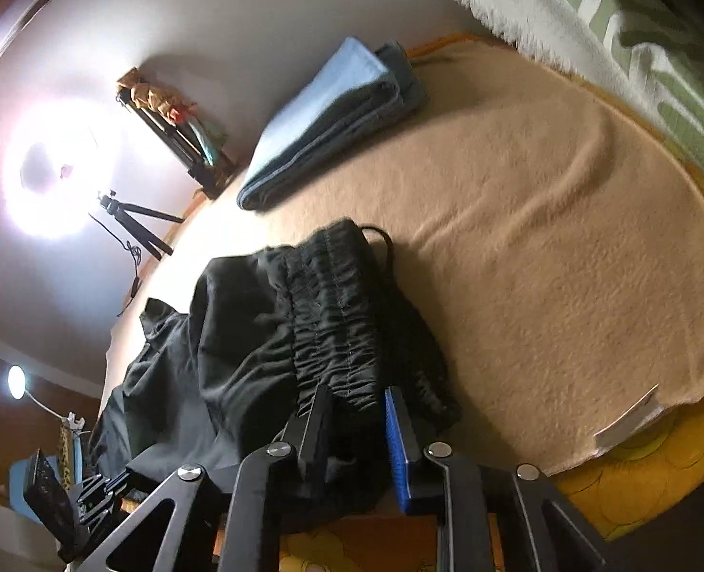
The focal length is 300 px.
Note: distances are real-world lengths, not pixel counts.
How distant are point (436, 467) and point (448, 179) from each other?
0.624ft

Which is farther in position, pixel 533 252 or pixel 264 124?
pixel 264 124

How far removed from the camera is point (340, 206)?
0.251 metres

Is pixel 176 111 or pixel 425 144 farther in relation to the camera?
pixel 176 111

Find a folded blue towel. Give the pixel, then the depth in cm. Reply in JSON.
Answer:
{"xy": [332, 124], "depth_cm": 27.0}

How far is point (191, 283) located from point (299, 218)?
0.670 feet

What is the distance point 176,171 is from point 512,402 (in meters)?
0.679

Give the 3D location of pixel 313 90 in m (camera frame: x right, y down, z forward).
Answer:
(-0.054, -0.284, 0.356)

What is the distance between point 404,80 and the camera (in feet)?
0.793

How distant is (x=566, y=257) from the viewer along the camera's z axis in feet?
0.427

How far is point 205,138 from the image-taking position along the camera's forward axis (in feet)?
1.400

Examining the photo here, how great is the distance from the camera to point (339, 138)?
27.8 centimetres

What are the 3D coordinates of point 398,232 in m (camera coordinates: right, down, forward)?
(0.032, -0.038, 0.205)

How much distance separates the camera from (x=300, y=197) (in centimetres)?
29.4

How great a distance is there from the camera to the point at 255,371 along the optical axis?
0.154 m

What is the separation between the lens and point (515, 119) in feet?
0.585

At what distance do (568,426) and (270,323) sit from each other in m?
0.175

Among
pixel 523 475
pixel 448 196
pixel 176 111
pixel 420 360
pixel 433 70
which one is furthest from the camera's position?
pixel 176 111

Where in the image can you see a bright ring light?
(54, 172)
